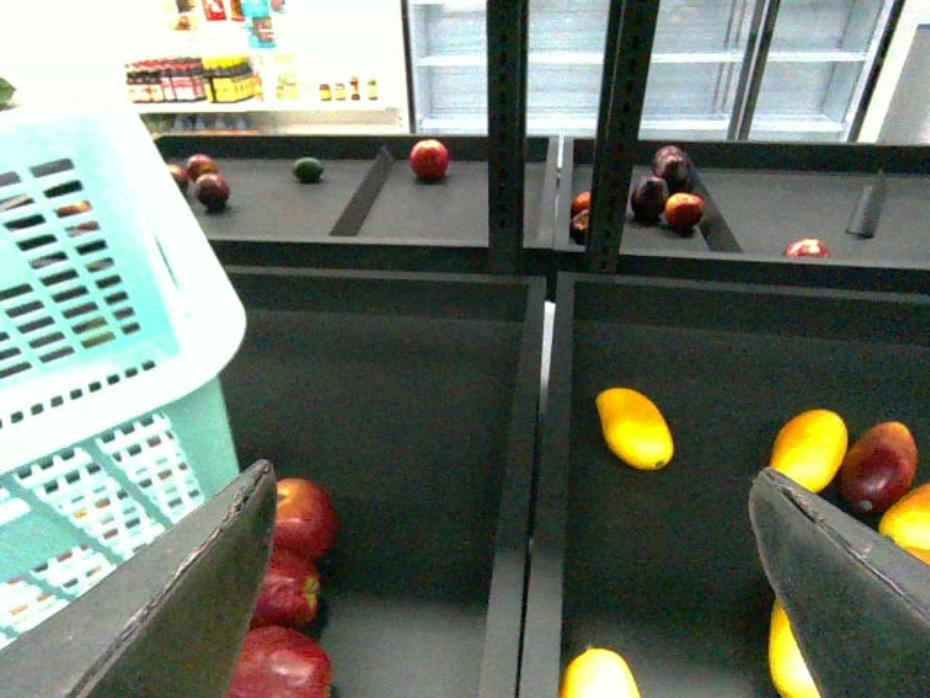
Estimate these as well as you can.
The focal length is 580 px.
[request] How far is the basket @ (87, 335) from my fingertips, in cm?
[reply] I'd put it at 43.0 centimetres.
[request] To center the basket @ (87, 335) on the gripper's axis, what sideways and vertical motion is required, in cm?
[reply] Move the gripper 28.6 centimetres left and 12.8 centimetres down.
